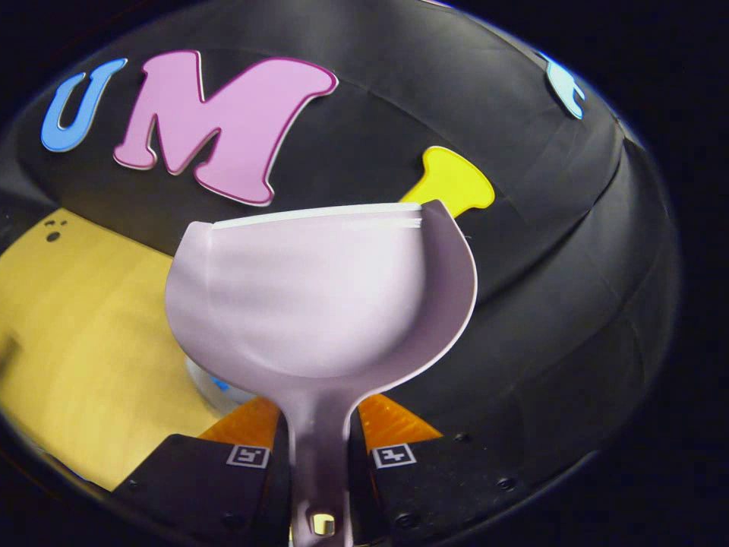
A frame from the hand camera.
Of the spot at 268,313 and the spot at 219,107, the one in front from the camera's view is the spot at 268,313.
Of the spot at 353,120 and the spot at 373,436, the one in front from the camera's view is the spot at 373,436.
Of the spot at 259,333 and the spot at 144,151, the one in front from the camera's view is the spot at 259,333.
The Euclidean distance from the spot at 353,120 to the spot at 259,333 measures 33.4 cm.
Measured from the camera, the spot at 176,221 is 37.2 cm away.
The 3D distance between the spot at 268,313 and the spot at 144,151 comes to 42.6 cm.
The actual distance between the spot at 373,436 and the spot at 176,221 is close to 51.9 cm.
